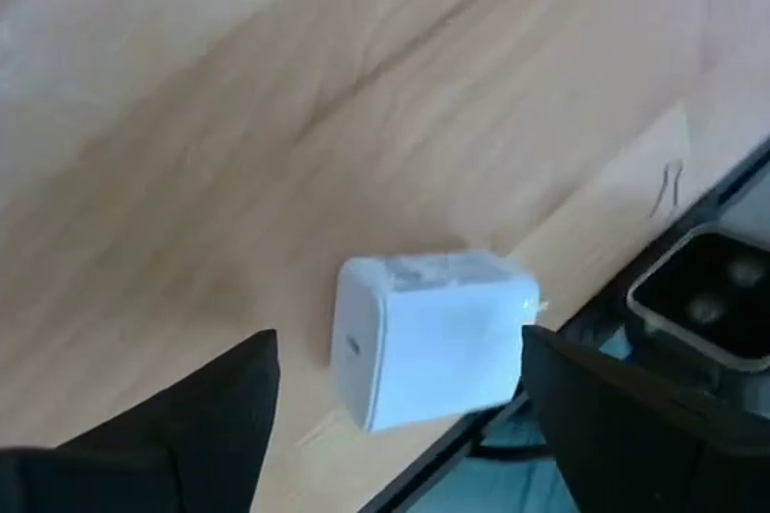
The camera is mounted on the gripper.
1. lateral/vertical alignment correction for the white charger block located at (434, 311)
right 1cm and up 1cm
